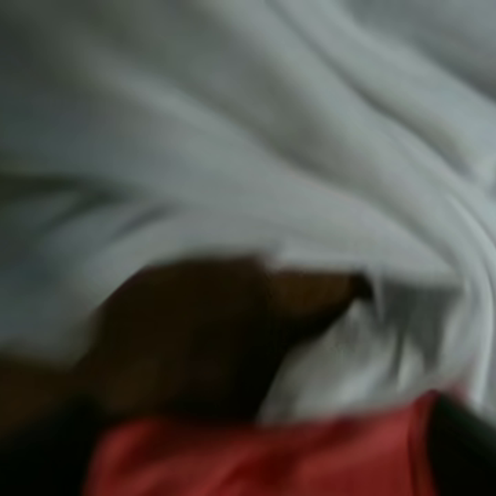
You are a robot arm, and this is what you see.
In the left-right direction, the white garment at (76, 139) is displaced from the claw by 5.2 centimetres left.
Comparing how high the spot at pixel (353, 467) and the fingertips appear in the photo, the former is lower.
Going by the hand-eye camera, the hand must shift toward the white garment up.
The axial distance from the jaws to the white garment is 5.4 centimetres.
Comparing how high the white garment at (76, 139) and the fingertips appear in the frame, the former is higher.
